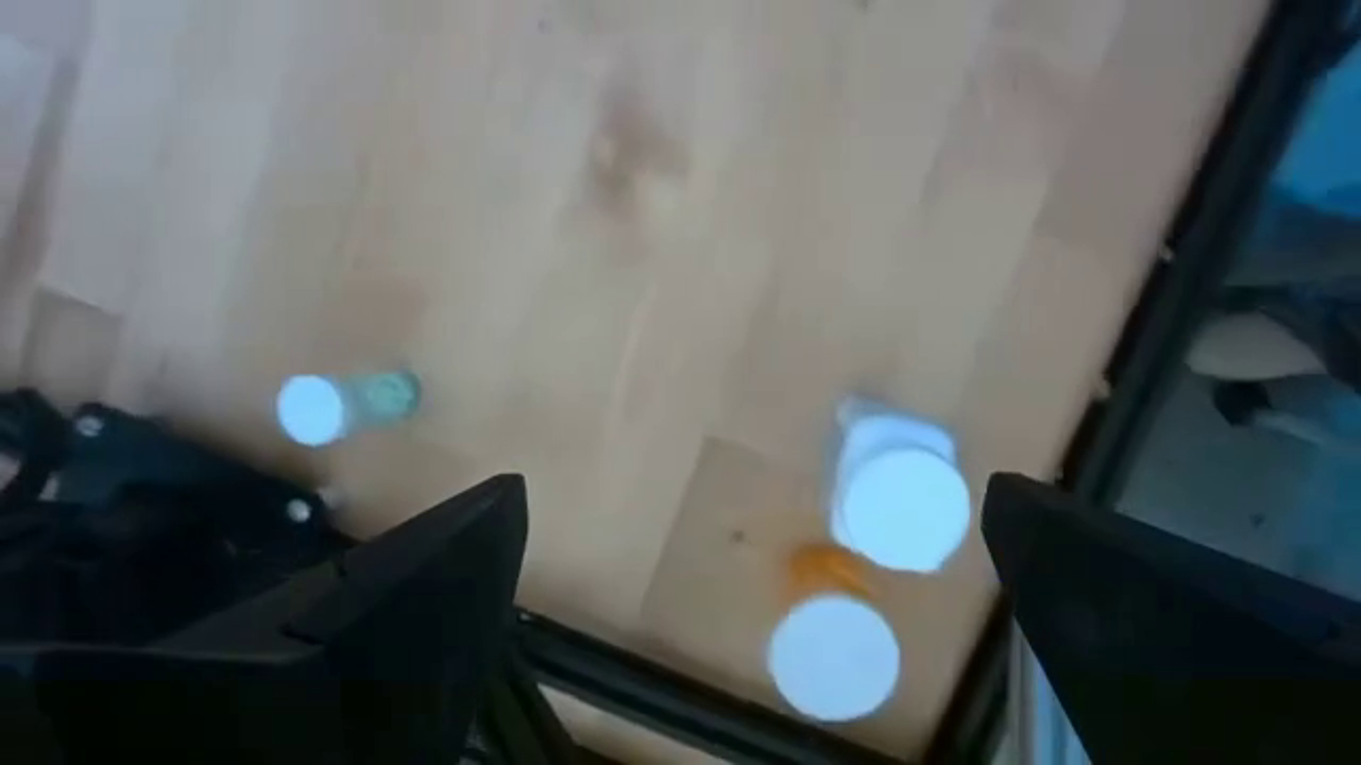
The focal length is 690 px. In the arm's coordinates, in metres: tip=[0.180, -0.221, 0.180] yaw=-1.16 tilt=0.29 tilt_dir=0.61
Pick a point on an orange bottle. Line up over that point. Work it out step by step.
Orange bottle: pixel (830, 653)
Going straight down, the gripper lands at: (737, 404)
Offset right in the image: about 0.031 m
Offset up in the image: about -0.081 m
Image right, in the arm's axes = (cos(yaw), sin(yaw)) = (cos(-1.16), sin(-1.16)) = (0.399, -0.917)
Image up, in the arm's axes = (-sin(yaw), cos(yaw)) = (0.917, 0.399)
Move = offset right * image right + offset up * image up = 0.031 * (0.399, -0.917) + (-0.081) * (0.917, 0.399) = (-0.062, -0.061) m
Target = tip + move = (0.180, -0.221) + (-0.062, -0.061) = (0.118, -0.282) m
Length of the move = sqrt((-0.062)^2 + (-0.061)^2) = 0.087 m
Lined up before the move (within 0.02 m)? 0.087 >= 0.02, so no
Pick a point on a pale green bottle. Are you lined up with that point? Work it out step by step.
Pale green bottle: pixel (326, 404)
Going straight down, the gripper lands at: (737, 404)
Offset right in the image: about -0.154 m
Offset up in the image: about 0.005 m
Image right, in the arm's axes = (cos(yaw), sin(yaw)) = (cos(-1.16), sin(-1.16)) = (0.399, -0.917)
Image up, in the arm's axes = (-sin(yaw), cos(yaw)) = (0.917, 0.399)
Move = offset right * image right + offset up * image up = -0.154 * (0.399, -0.917) + 0.005 * (0.917, 0.399) = (-0.057, 0.143) m
Target = tip + move = (0.180, -0.221) + (-0.057, 0.143) = (0.123, -0.078) m
Length of the move = sqrt((-0.057)^2 + 0.143^2) = 0.154 m
Lined up (within 0.02 m)? 0.154 >= 0.02, so no
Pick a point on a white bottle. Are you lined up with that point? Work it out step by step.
White bottle: pixel (904, 504)
Going straight down, the gripper lands at: (737, 404)
Offset right in the image: about 0.051 m
Offset up in the image: about -0.024 m
Image right, in the arm's axes = (cos(yaw), sin(yaw)) = (cos(-1.16), sin(-1.16)) = (0.399, -0.917)
Image up, in the arm's axes = (-sin(yaw), cos(yaw)) = (0.917, 0.399)
Move = offset right * image right + offset up * image up = 0.051 * (0.399, -0.917) + (-0.024) * (0.917, 0.399) = (-0.002, -0.056) m
Target = tip + move = (0.180, -0.221) + (-0.002, -0.056) = (0.178, -0.277) m
Length of the move = sqrt((-0.002)^2 + (-0.056)^2) = 0.056 m
Lined up (within 0.02 m)? 0.056 >= 0.02, so no
